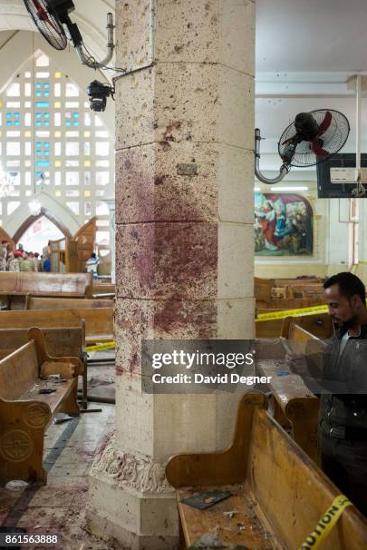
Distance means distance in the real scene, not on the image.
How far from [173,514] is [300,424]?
50.5 inches

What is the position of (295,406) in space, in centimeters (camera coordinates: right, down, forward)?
(82, 96, 419)

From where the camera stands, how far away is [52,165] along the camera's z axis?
2423cm

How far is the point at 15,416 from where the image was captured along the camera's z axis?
437 cm

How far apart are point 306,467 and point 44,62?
24.9 meters

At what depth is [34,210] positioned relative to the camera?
884 inches

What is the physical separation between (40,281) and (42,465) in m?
7.94

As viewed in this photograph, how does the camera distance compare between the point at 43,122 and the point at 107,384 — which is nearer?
the point at 107,384

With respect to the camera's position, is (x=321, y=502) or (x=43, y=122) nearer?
(x=321, y=502)

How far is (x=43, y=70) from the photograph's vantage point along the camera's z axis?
24252 mm

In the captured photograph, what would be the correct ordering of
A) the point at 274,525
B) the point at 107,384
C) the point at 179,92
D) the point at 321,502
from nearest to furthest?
1. the point at 321,502
2. the point at 274,525
3. the point at 179,92
4. the point at 107,384

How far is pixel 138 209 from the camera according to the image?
355 cm

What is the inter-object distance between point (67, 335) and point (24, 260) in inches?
352

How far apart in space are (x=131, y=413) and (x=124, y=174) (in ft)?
4.95

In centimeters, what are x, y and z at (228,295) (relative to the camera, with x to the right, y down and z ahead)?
(28, 13, 359)

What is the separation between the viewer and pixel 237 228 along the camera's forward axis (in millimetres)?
3640

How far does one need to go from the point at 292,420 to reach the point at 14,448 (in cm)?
213

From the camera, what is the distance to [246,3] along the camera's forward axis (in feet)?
11.8

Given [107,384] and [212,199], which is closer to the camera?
[212,199]

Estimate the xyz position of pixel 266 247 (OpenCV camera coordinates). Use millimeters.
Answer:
(2941, -975, 20170)

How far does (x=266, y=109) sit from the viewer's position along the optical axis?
12057mm

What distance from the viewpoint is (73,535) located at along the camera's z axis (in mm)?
3620

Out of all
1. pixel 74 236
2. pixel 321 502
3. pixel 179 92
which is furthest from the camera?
pixel 74 236
